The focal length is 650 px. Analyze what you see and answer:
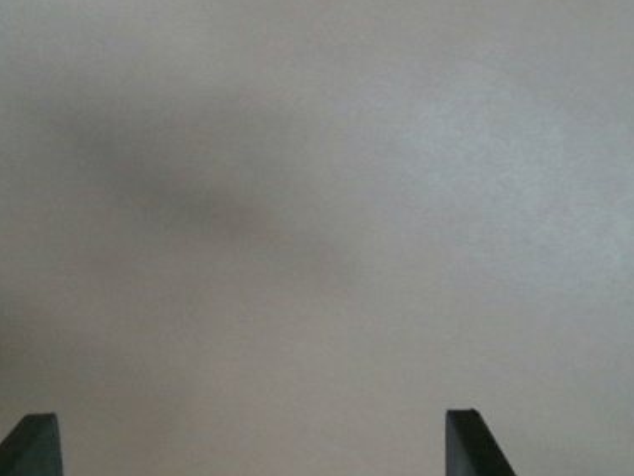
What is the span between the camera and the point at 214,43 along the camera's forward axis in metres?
0.40

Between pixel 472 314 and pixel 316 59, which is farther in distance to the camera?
pixel 472 314

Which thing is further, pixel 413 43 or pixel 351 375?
pixel 351 375

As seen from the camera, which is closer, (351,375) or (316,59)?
(316,59)

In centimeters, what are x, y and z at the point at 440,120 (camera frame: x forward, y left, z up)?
(40.1, -7.7, 7.3)

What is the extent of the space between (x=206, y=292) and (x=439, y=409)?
0.17m

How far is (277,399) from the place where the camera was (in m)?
0.43

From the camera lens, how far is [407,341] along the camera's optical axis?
1.395 feet

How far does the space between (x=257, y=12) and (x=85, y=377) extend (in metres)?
0.26

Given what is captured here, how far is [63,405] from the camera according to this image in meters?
0.44

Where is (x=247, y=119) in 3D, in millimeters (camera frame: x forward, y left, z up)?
(403, 44, 75)

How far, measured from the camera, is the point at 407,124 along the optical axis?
1.318ft

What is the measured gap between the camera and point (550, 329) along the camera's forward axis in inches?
16.64

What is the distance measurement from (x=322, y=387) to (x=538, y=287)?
0.15 m

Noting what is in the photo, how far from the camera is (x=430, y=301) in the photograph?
42.1 centimetres

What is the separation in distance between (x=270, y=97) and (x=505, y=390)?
239 millimetres

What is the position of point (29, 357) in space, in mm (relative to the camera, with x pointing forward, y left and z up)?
(431, 190, -78)

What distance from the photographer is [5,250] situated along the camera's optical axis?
0.42 metres

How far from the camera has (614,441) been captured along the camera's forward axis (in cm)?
43.4

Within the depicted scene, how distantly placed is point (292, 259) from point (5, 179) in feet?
0.63

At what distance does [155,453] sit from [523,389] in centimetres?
24.3
